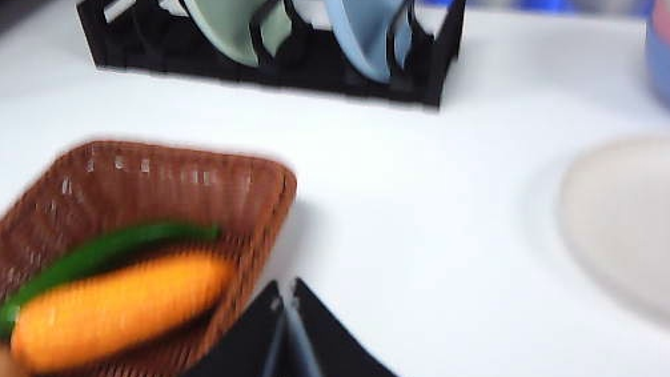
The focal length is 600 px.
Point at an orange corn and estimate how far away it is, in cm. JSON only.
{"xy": [84, 321], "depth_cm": 35.7}
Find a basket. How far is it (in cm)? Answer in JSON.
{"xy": [103, 188], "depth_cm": 49.0}
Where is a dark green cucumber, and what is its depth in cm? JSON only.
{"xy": [91, 259], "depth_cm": 41.9}
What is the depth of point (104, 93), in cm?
67.9
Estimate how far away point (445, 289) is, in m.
0.425
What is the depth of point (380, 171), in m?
0.531
